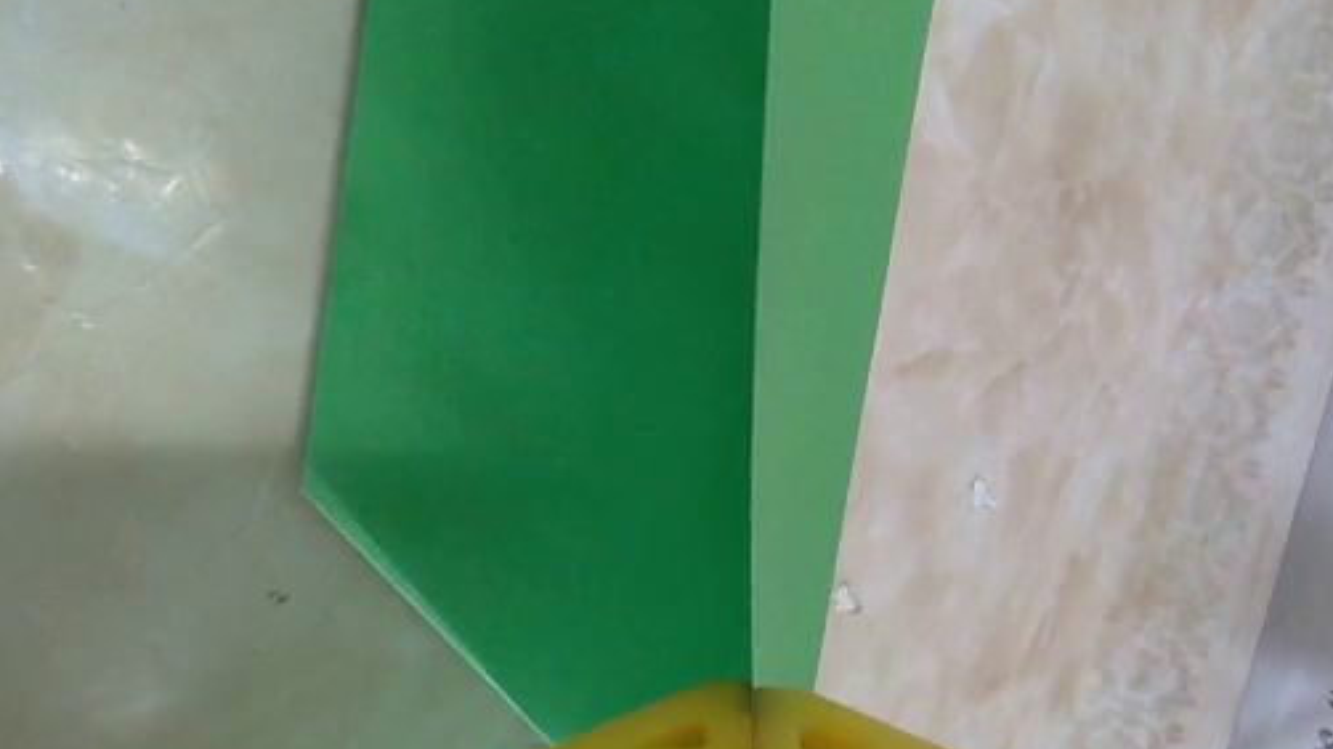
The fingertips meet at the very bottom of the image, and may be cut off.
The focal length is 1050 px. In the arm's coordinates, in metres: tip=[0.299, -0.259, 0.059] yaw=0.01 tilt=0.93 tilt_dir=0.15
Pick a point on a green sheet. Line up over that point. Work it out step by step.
Green sheet: pixel (630, 11)
Spot straight below the gripper: (558, 638)
Error right in the image ≈ 0.012 m
Error up in the image ≈ 0.062 m
Image right, in the arm's axes = (cos(yaw), sin(yaw)) = (cos(0.01), sin(0.01)) = (1.000, 0.010)
Image up, in the arm's axes = (-sin(yaw), cos(yaw)) = (-0.010, 1.000)
Move = error right × image right + error up × image up = 0.012 × (1.000, 0.010) + 0.062 × (-0.010, 1.000) = (0.011, 0.062) m
Target = tip + move = (0.299, -0.259) + (0.011, 0.062) = (0.310, -0.197) m
Length of the move = √(0.011² + 0.062²) = 0.063 m
Lined up already (within 0.02 m)? 0.063 ≥ 0.02, so no
